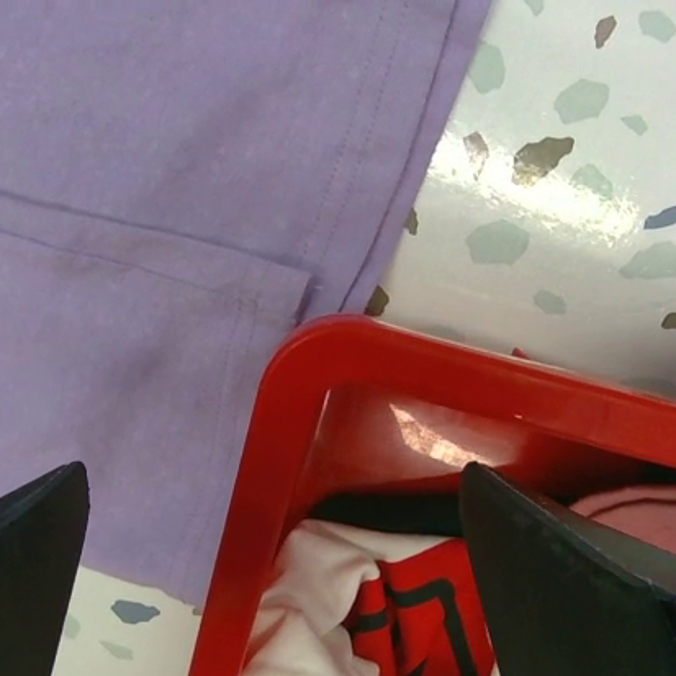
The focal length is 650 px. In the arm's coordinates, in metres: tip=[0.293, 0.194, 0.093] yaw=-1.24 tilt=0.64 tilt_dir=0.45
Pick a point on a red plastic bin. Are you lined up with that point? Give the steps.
Red plastic bin: at (369, 405)
Spot straight below the gripper: (274, 473)
Offset right in the picture ~ 0.026 m
Offset up in the picture ~ -0.001 m
Picture right, in the arm's axes = (cos(yaw), sin(yaw)) = (cos(-1.24), sin(-1.24)) = (0.325, -0.946)
Picture up, in the arm's axes = (-sin(yaw), cos(yaw)) = (0.946, 0.325)
Move = offset right * picture right + offset up * picture up = 0.026 * (0.325, -0.946) + (-0.001) * (0.946, 0.325) = (0.008, -0.025) m
Goal = tip + move = (0.293, 0.194) + (0.008, -0.025) = (0.301, 0.169) m
Distance to move = sqrt(0.008**2 + (-0.025)**2) = 0.026 m
Lined up (within 0.02 m)? 0.026 >= 0.02, so no
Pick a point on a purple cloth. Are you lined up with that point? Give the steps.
Purple cloth: at (41, 228)
Spot straight below the gripper: (274, 473)
Offset right in the picture ~ -0.086 m
Offset up in the picture ~ 0.059 m
Picture right, in the arm's axes = (cos(yaw), sin(yaw)) = (cos(-1.24), sin(-1.24)) = (0.325, -0.946)
Picture up, in the arm's axes = (-sin(yaw), cos(yaw)) = (0.946, 0.325)
Move = offset right * picture right + offset up * picture up = -0.086 * (0.325, -0.946) + 0.059 * (0.946, 0.325) = (0.028, 0.101) m
Goal = tip + move = (0.293, 0.194) + (0.028, 0.101) = (0.321, 0.295) m
Distance to move = sqrt(0.028**2 + 0.101**2) = 0.105 m
Lined up (within 0.02 m)? 0.105 >= 0.02, so no
